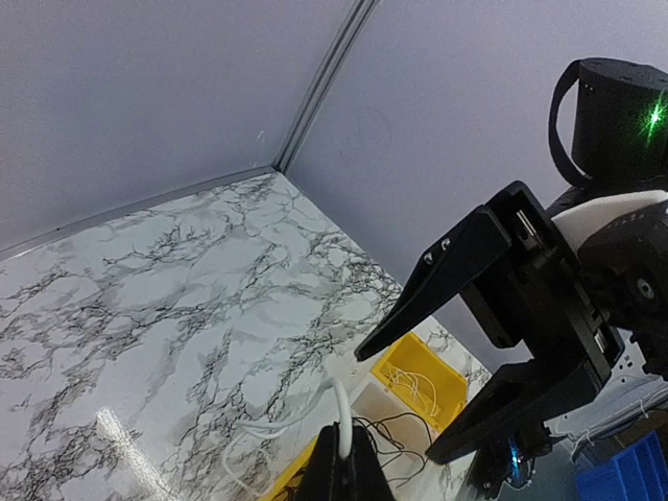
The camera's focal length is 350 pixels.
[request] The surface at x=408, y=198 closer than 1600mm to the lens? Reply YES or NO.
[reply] YES
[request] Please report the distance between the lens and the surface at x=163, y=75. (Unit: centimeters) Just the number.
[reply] 42
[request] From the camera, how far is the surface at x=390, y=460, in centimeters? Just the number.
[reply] 45
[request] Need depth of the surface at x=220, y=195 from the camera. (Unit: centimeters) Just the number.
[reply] 66
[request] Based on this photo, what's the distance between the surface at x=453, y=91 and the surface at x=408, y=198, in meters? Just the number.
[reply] 0.24
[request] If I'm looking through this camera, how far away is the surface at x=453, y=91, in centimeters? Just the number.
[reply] 59
